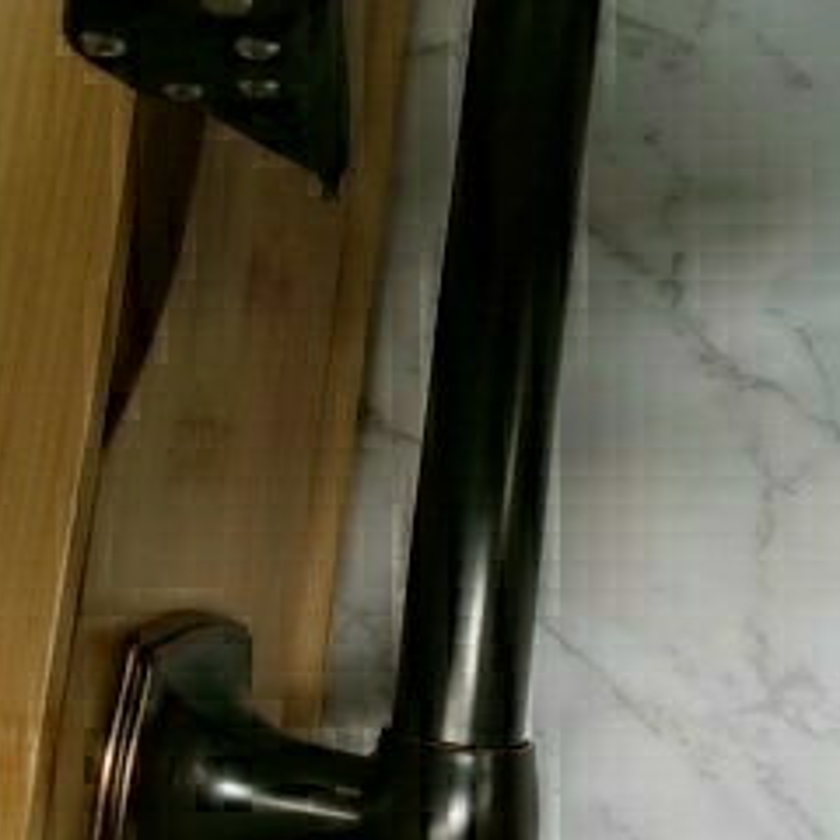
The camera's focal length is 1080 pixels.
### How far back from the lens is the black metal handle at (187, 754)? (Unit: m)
The range from the camera to the black metal handle at (187, 754) is 0.165 metres.

